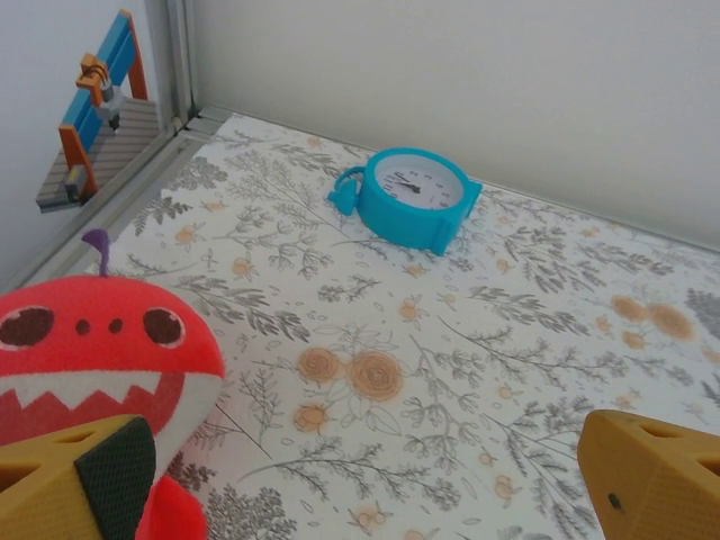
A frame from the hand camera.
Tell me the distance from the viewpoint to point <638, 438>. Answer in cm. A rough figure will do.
8 cm
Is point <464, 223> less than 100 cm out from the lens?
yes
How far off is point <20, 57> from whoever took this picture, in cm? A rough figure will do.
33 cm
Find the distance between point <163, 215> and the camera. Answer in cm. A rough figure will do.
38 cm
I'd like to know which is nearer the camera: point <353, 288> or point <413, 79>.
point <353, 288>
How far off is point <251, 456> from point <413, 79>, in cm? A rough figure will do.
42 cm
